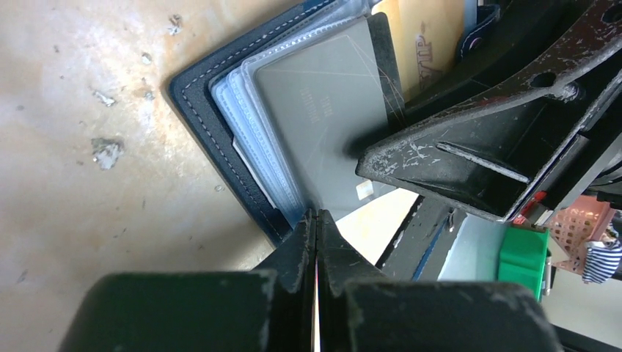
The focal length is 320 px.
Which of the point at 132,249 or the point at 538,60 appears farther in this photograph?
the point at 538,60

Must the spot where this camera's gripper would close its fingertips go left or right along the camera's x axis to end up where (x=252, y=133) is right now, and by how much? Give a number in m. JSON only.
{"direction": "left", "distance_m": 0.023}

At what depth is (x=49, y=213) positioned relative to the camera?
0.260 feet

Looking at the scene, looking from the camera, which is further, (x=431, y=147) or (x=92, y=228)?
(x=431, y=147)

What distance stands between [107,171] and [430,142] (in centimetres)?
11.5

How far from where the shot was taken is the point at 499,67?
0.473ft

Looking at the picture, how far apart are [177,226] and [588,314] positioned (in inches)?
221.26

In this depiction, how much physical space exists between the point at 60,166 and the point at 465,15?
0.173 metres

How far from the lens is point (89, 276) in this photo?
0.088 metres

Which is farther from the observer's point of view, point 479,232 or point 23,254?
point 479,232

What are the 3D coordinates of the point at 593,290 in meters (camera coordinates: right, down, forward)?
(3.866, 1.597, 4.365)

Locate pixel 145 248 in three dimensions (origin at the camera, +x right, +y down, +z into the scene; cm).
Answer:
(-5.4, 2.3, 9.9)

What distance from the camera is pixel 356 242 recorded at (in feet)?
0.677

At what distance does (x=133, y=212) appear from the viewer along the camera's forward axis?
9.5cm

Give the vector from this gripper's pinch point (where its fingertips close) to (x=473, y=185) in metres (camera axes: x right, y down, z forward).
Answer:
(0.075, -0.015, 0.002)

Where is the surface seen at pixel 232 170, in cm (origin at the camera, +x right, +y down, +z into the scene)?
(-3.1, -0.2, 11.8)

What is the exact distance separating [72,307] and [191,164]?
0.169 ft

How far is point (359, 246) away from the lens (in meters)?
0.211

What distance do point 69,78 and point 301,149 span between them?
76 mm

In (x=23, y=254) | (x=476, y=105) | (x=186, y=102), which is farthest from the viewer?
(x=476, y=105)

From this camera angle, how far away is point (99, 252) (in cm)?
8.9

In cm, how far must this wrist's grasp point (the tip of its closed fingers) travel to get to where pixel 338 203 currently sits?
1.2

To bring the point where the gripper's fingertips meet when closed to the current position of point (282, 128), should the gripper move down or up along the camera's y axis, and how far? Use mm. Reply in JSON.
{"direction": "up", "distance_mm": 37}

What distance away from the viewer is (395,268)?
0.260 metres

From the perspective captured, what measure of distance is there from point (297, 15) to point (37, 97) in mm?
84

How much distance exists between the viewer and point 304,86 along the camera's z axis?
11.6 cm

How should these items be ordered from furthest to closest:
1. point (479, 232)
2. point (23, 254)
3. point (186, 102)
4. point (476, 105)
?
point (479, 232), point (476, 105), point (186, 102), point (23, 254)
